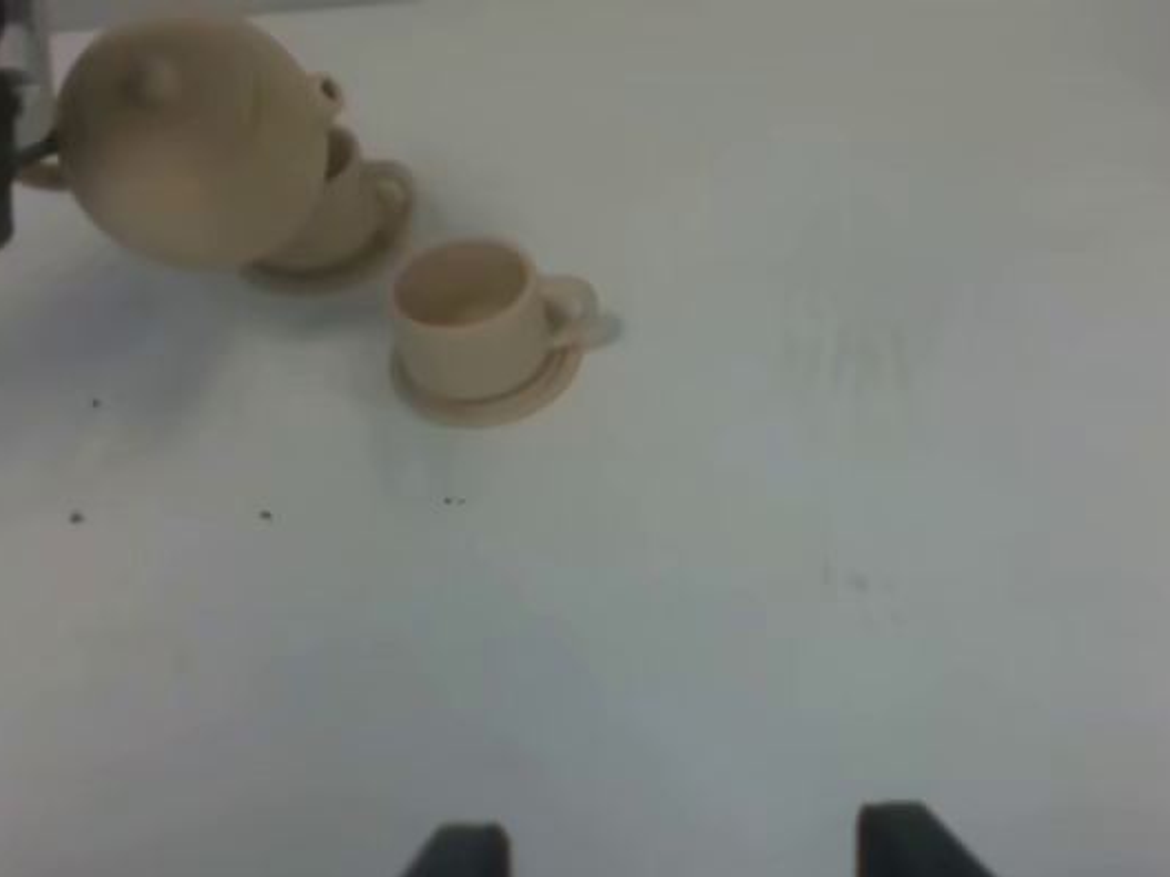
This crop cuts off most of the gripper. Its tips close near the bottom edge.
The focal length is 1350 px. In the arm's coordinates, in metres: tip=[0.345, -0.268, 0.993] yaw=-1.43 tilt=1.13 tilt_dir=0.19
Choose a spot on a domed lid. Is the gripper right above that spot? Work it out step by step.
Domed lid: pixel (193, 122)
Where the gripper would land: below the image
Gap right in the image ≈ -0.148 m
Gap up in the image ≈ 0.341 m
Image right, in the arm's axes = (cos(yaw), sin(yaw)) = (cos(-1.43), sin(-1.43)) = (0.140, -0.990)
Image up, in the arm's axes = (-sin(yaw), cos(yaw)) = (0.990, 0.140)
Move = gap right × image right + gap up × image up = -0.148 × (0.140, -0.990) + 0.341 × (0.990, 0.140) = (0.317, 0.194) m
Goal = tip + move = (0.345, -0.268) + (0.317, 0.194) = (0.662, -0.074) m
Distance to move = √(0.317² + 0.194²) = 0.372 m
Lined up (within 0.02 m)? 0.372 ≥ 0.02, so no
